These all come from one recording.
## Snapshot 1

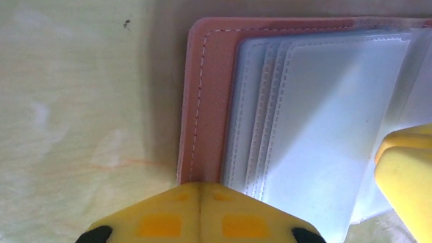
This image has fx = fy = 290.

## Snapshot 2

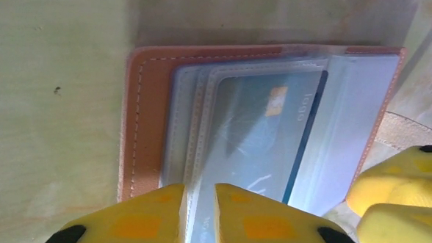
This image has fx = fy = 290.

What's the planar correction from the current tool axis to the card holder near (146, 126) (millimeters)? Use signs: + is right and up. (-16, 22)
